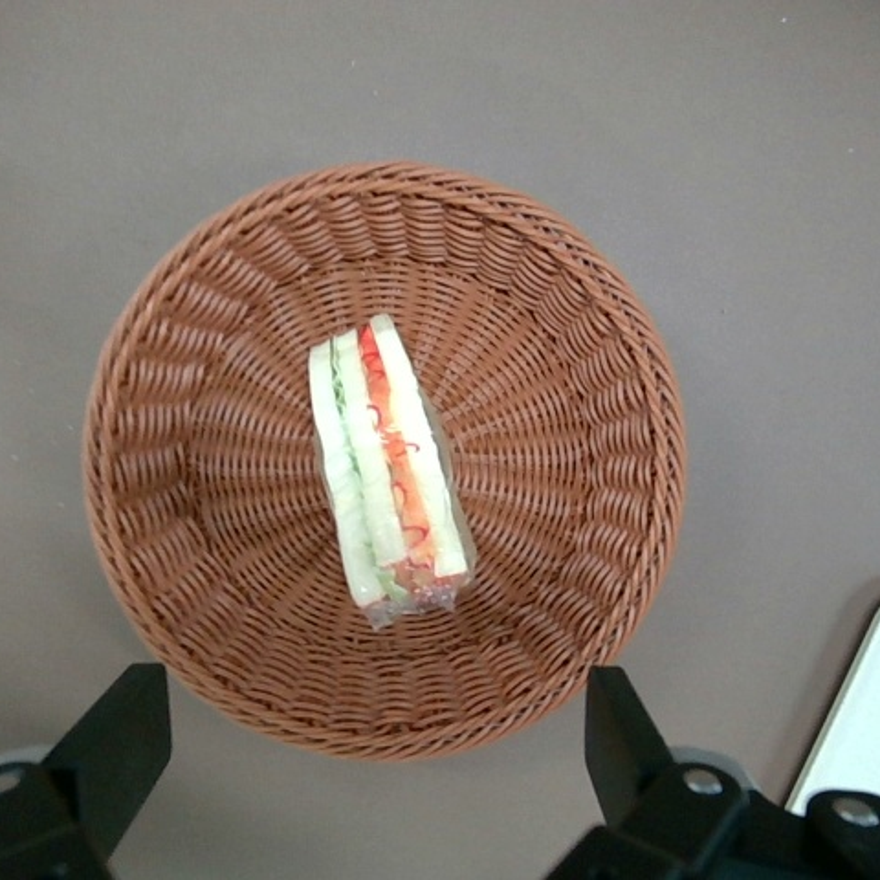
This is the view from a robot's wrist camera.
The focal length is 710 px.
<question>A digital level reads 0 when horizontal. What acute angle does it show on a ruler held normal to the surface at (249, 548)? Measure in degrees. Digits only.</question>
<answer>85</answer>
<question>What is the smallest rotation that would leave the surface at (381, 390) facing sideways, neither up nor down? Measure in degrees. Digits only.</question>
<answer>45</answer>
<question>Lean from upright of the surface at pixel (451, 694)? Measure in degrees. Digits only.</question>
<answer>30</answer>
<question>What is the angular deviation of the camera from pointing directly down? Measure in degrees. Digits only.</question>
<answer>5</answer>
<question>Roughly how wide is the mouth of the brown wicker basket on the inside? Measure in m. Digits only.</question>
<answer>0.272</answer>
